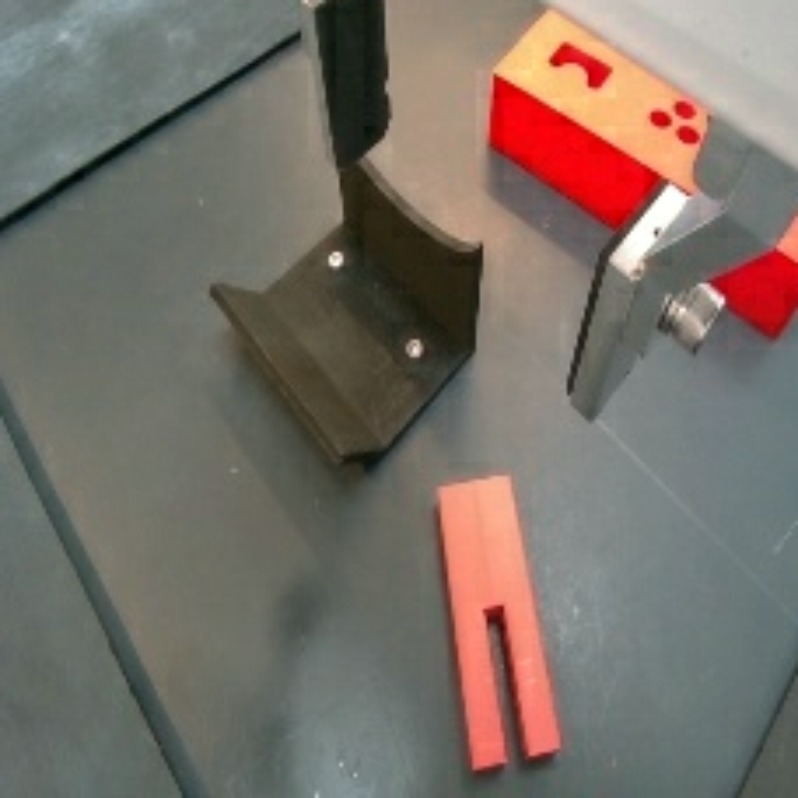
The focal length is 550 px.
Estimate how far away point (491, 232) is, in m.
0.39
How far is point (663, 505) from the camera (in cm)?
30.2
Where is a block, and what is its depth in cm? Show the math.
Pixel: (488, 568)
Endpoints: (456, 627), (536, 616)
Size in the image = √((536 − 456)² + (627 − 616)²) = 81 px
Physical size ≈ 3.9 cm
Distance from the camera = focal length × physical size ÷ size in the image = 550 × 3.9 ÷ 81 = 26.5 cm
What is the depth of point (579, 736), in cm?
25.4
